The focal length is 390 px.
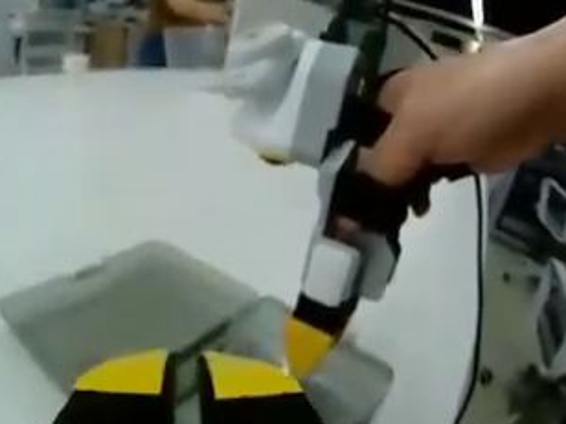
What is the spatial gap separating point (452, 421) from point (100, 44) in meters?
4.376

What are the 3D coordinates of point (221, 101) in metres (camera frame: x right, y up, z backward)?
(-0.166, 0.309, -1.058)

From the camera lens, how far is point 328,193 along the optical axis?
202 mm

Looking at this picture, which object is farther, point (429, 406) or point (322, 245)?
point (429, 406)

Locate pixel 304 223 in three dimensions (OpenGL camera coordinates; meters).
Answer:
(0.029, -0.015, -0.525)

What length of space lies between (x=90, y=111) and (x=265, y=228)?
19.85 inches

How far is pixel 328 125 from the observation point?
0.193 m

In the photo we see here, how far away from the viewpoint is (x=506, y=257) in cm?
259.7

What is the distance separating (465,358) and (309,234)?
9.88 inches

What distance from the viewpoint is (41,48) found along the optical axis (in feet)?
7.782

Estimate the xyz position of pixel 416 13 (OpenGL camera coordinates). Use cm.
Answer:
(200.0, 262.0, -471.4)

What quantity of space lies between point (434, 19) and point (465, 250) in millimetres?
5218

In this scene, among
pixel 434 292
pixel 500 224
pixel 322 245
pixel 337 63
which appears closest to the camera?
pixel 337 63

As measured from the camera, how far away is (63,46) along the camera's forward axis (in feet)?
8.279

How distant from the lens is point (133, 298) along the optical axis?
0.287 metres

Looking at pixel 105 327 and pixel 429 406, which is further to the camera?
pixel 429 406

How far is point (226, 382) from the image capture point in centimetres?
9.3

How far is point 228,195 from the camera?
53.6 centimetres

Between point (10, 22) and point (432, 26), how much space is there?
205.13 inches

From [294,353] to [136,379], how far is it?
0.512ft

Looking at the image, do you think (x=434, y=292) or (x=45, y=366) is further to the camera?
(x=434, y=292)

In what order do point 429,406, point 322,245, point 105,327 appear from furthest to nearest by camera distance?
point 429,406, point 105,327, point 322,245

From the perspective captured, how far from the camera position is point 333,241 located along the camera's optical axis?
21.0cm
